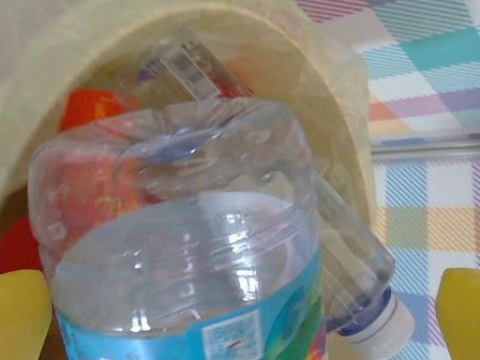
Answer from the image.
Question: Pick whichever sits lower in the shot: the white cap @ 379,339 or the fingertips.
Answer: The white cap @ 379,339 is lower in the shot.

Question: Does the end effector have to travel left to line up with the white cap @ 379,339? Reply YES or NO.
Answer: NO.

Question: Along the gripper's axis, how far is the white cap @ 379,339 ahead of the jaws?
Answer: 0.059 meters ahead.

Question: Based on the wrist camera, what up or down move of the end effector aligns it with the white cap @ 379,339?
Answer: Looks like 0.092 meters down.

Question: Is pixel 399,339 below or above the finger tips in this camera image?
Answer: Pixel 399,339 appears below the finger tips in the camera image.

